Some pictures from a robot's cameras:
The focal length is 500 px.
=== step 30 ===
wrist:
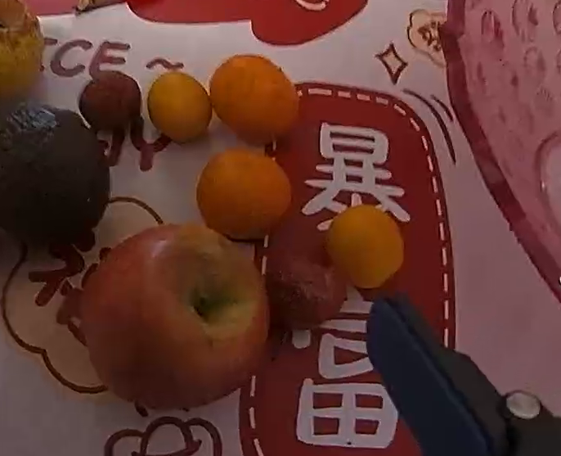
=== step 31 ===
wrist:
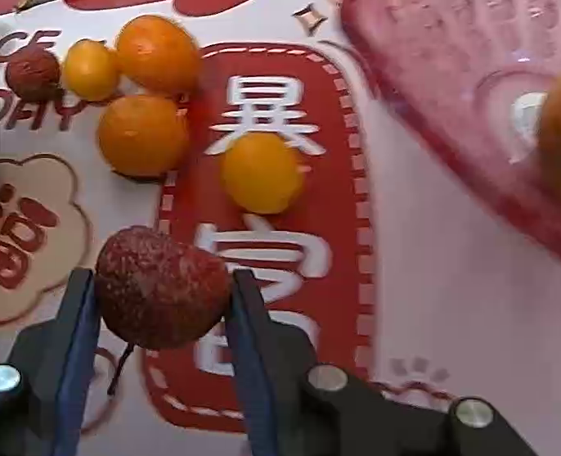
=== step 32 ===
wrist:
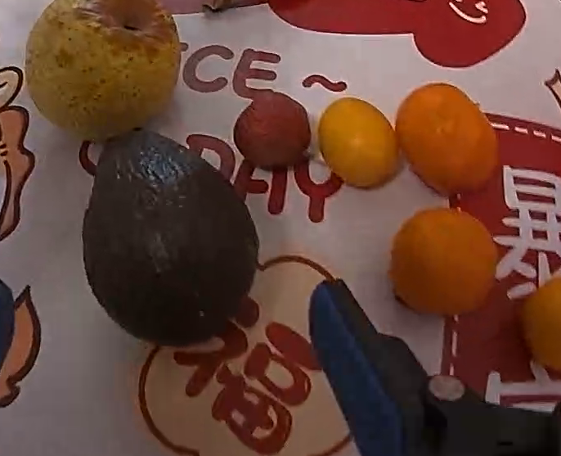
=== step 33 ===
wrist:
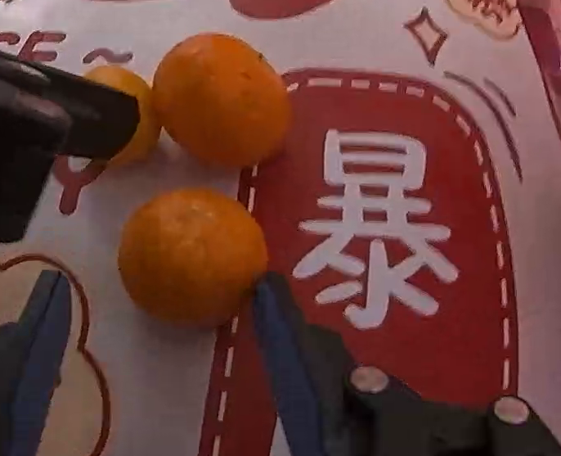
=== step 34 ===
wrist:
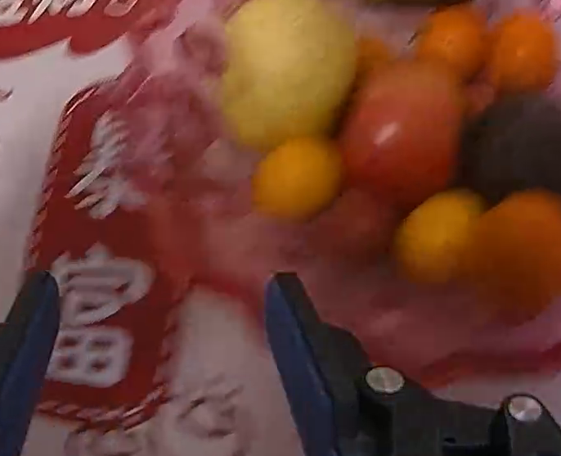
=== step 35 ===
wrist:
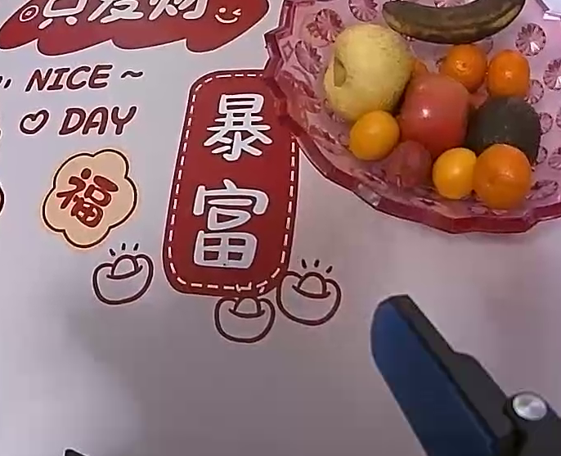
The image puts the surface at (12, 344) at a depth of 31.9 centimetres.
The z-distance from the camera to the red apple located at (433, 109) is 32.3 centimetres.
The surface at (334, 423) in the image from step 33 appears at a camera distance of 8.0 centimetres.
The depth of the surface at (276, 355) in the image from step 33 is 10.3 centimetres.
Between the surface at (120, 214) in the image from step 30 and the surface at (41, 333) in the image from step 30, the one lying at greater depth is the surface at (120, 214) in the image from step 30.
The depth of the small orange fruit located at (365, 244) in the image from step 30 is 20.4 centimetres.
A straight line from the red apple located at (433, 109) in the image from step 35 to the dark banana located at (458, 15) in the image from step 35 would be 10.0 centimetres long.
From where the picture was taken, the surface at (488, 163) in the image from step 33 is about 17.6 centimetres away.
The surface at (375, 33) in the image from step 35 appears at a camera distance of 32.2 centimetres.
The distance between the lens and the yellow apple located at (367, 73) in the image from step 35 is 32.2 centimetres.
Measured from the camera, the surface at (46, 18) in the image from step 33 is 19.8 centimetres away.
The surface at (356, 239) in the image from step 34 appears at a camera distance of 18.6 centimetres.
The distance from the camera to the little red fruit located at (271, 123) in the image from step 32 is 19.2 centimetres.
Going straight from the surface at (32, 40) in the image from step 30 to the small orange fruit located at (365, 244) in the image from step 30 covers 19.1 centimetres.
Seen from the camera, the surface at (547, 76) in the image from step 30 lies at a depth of 28.0 centimetres.
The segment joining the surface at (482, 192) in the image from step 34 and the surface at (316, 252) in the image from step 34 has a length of 6.9 centimetres.
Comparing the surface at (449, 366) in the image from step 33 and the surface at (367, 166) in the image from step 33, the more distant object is the surface at (367, 166) in the image from step 33.
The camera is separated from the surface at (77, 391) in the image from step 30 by 18.3 centimetres.
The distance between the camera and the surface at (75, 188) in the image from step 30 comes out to 18.3 centimetres.
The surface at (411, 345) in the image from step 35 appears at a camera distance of 10.9 centimetres.
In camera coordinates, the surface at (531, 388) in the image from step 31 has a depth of 18.4 centimetres.
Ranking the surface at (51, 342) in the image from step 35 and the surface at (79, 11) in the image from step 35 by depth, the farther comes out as the surface at (79, 11) in the image from step 35.
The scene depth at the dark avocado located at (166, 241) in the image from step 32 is 14.2 centimetres.
